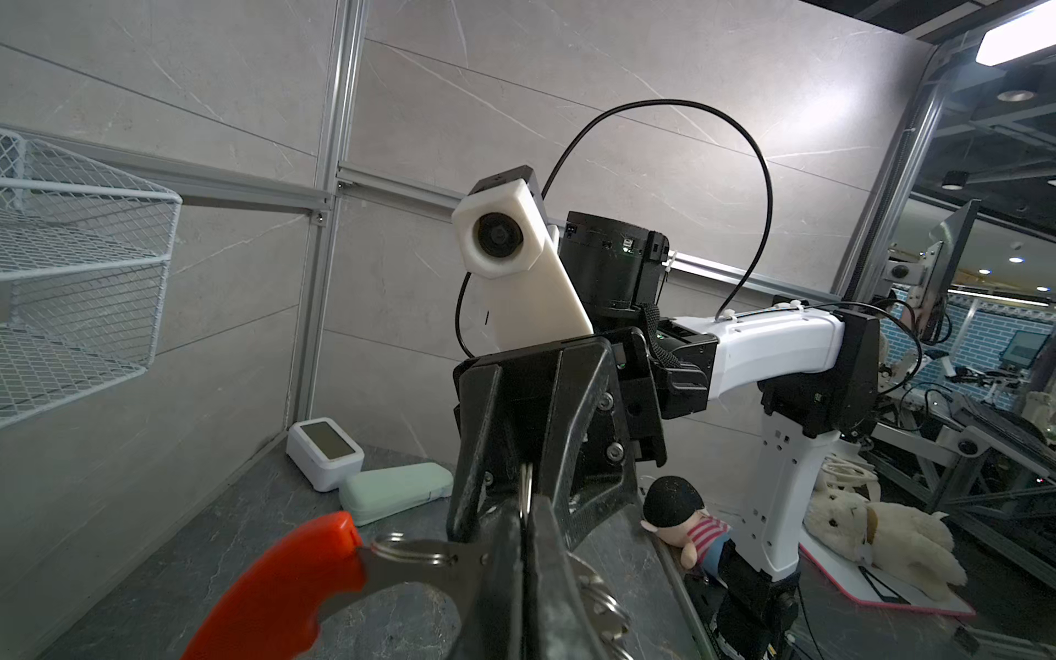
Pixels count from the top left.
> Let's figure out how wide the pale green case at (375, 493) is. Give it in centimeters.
6.5
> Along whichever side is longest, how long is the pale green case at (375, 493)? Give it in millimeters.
168
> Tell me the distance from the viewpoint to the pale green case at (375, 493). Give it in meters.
0.561
